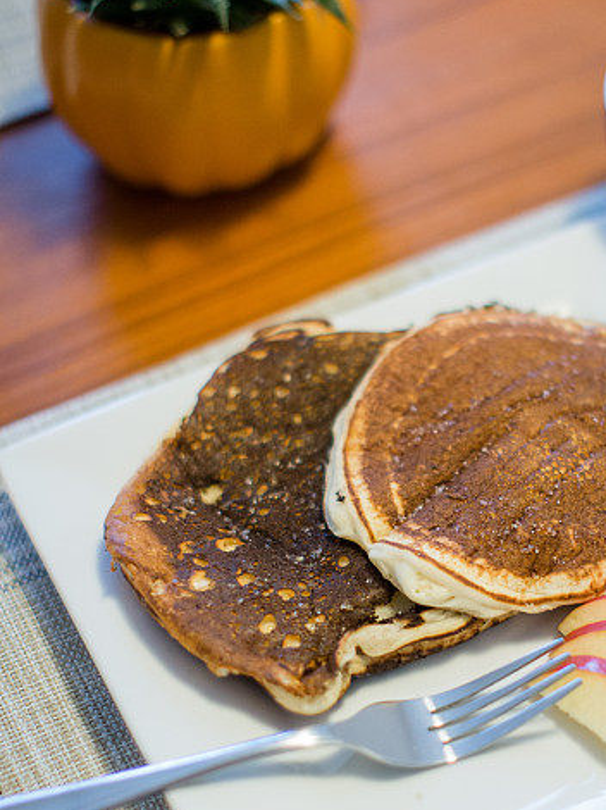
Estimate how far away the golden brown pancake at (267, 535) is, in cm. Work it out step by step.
Edge pixels: (220, 365), (330, 710)
Actual size ≈ 11.3 cm
Size in pixels = √((330 − 220)² + (710 − 365)²) = 362 px
Focal length ≈ 2100 px
Distance = focal length × actual size / size in pixels = 2100 × 11.3 / 362 = 65.6 cm
